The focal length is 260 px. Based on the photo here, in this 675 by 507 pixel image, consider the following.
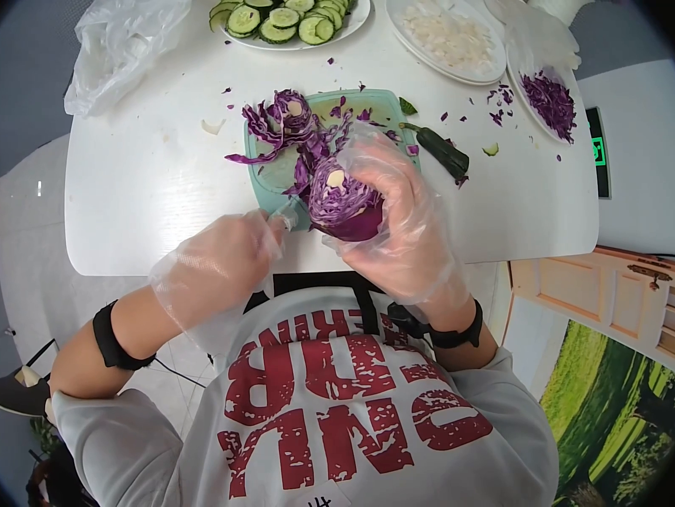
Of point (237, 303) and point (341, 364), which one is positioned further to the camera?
point (341, 364)

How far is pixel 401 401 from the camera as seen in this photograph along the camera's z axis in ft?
0.607

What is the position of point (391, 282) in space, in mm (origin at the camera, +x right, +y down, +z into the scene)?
(47, 24, 219)

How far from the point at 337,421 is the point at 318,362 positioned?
0.271 ft

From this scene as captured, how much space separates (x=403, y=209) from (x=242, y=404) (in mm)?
221

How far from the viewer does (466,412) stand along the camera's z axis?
0.165m

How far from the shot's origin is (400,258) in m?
0.202

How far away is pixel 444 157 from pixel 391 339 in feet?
0.786

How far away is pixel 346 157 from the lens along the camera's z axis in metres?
0.190

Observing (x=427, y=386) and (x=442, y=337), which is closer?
(x=427, y=386)

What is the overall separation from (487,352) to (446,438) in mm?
177

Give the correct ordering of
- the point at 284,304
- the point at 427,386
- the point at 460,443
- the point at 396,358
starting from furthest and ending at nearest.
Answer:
the point at 284,304, the point at 396,358, the point at 427,386, the point at 460,443

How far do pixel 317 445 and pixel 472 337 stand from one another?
0.189 m

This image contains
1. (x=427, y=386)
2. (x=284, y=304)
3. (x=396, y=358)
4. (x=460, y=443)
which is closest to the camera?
(x=460, y=443)

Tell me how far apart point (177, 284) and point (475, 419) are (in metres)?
0.264

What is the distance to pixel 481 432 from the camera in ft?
0.478

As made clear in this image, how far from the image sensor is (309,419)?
0.174 meters

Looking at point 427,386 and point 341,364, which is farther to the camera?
point 341,364

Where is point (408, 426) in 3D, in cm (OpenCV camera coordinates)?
(5.7, 13.4, 16.3)

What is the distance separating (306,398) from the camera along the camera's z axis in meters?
0.196

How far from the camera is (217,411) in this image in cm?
20.3

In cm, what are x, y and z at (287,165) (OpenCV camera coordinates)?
(-5.3, -9.5, 26.4)

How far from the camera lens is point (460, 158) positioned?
256 mm
